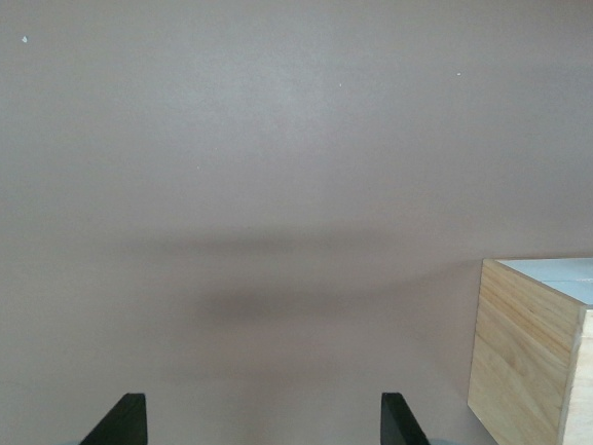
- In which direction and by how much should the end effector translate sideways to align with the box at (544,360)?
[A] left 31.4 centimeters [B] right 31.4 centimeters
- [B]
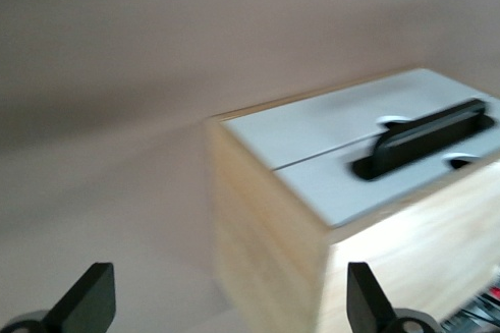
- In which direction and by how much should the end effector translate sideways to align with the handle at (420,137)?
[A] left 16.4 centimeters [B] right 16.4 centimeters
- [B]
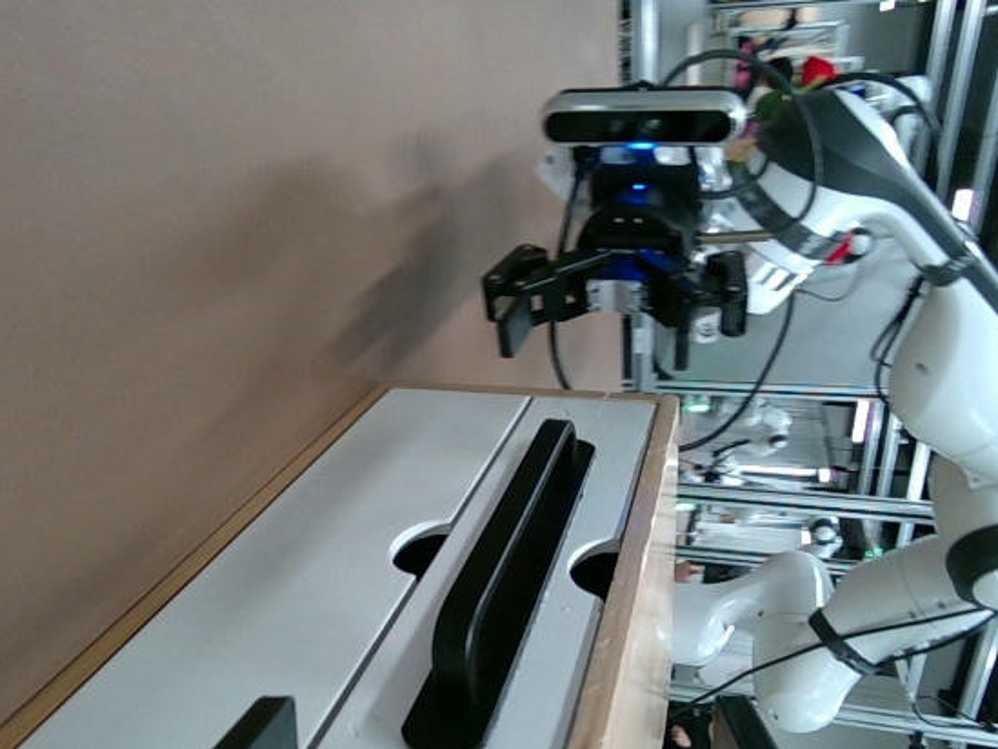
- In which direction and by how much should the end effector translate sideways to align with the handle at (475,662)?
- left 1.6 centimeters
